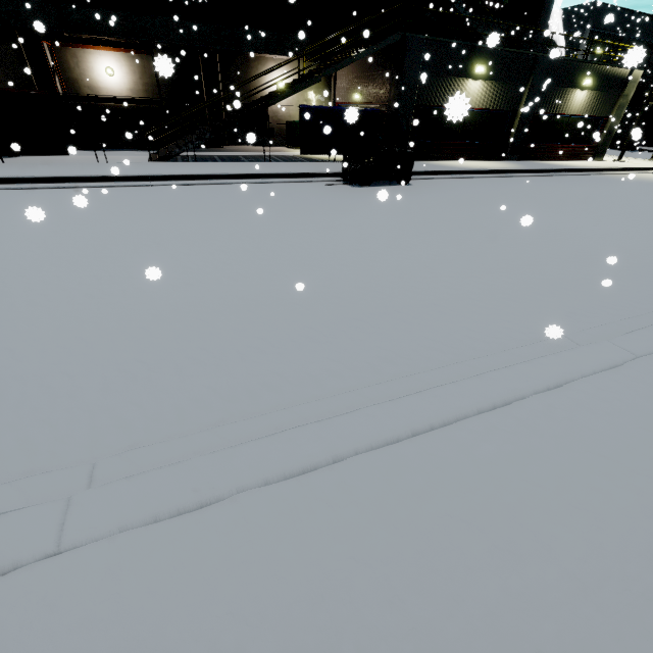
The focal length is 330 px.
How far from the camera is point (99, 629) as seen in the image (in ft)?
4.89

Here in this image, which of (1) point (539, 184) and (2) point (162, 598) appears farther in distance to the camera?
(1) point (539, 184)

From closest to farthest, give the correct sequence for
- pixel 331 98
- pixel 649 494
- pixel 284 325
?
pixel 649 494 < pixel 284 325 < pixel 331 98

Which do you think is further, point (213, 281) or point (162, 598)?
point (213, 281)

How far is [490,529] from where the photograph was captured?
192cm

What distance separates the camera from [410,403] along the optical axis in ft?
8.80

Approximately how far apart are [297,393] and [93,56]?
2281cm

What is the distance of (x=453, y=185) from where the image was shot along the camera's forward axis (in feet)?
43.1

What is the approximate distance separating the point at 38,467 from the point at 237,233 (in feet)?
18.0

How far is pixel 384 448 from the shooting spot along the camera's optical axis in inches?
92.3

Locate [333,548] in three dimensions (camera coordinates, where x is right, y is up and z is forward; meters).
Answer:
(0.04, -1.22, 1.79)

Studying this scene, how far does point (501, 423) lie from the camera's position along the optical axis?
8.45 ft

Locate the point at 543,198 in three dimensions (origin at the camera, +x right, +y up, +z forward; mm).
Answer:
(7751, 4578, 11672)

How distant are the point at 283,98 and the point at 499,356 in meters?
14.9

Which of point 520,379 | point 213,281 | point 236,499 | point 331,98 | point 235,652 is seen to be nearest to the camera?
point 235,652

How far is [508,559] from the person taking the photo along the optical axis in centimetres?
178

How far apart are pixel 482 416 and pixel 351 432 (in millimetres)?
1096

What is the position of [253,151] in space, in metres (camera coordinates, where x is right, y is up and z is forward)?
(-4.19, 10.06, 18.77)

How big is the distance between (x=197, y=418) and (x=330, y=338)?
1.71m

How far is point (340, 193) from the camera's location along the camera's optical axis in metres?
10.9

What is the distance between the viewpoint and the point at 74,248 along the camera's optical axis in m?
5.89

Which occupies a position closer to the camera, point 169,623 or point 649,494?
point 169,623

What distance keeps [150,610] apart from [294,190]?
11.1 meters
